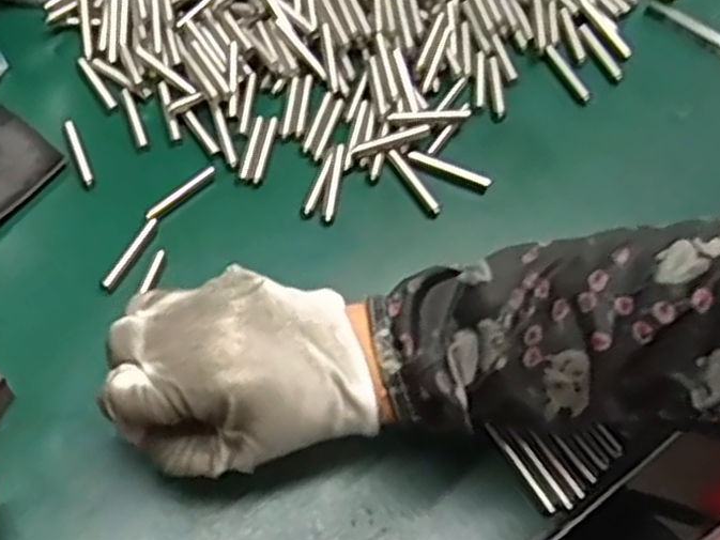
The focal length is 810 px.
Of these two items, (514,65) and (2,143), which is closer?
(2,143)

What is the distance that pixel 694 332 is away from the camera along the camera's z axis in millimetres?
306

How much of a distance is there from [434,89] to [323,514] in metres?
0.28

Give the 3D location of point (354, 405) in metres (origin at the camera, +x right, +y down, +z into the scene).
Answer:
(-0.003, 0.057, 0.348)

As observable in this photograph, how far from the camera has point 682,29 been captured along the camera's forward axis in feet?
1.86

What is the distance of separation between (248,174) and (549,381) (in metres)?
0.21

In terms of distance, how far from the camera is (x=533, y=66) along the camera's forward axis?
540 millimetres

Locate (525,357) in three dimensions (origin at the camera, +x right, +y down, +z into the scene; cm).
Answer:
(6.4, 3.4, 33.1)

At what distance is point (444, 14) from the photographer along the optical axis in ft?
1.75

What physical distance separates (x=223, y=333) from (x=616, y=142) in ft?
1.03

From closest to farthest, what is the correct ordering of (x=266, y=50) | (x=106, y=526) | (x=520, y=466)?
(x=106, y=526) → (x=520, y=466) → (x=266, y=50)

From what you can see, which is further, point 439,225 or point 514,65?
point 514,65

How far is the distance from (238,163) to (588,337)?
0.23 metres

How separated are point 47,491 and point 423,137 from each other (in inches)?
11.14

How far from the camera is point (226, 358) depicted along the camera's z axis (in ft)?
1.04

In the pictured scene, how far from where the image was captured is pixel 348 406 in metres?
0.35

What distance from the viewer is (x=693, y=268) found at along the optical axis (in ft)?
1.01

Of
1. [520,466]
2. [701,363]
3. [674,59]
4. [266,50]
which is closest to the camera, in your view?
[701,363]

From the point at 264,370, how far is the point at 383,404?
0.184ft

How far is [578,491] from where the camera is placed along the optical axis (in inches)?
15.32

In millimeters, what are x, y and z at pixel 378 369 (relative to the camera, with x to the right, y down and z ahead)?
(7, 41, 346)

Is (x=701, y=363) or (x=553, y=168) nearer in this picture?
(x=701, y=363)

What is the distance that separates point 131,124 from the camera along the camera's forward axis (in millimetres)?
474
